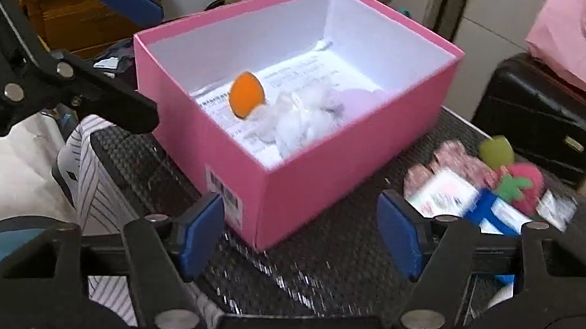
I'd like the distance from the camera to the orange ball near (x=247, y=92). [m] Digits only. 0.442
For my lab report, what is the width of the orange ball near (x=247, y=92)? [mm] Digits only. 41
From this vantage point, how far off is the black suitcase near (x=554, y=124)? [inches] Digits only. 34.0
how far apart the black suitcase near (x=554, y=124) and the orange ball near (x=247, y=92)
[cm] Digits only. 79.0
